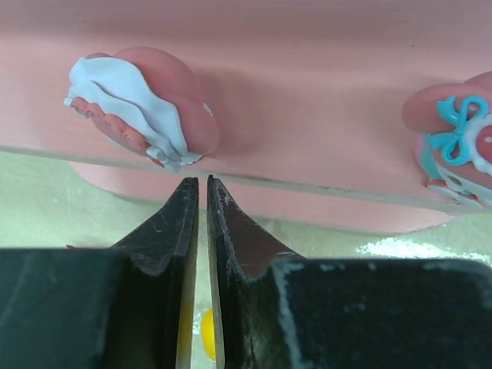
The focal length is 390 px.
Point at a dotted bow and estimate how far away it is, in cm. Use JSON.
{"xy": [455, 153], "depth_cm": 10.7}
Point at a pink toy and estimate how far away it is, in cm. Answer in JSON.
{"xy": [462, 118], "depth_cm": 10.3}
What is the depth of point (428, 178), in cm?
14.7
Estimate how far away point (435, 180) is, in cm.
14.0
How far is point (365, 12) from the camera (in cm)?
17.3
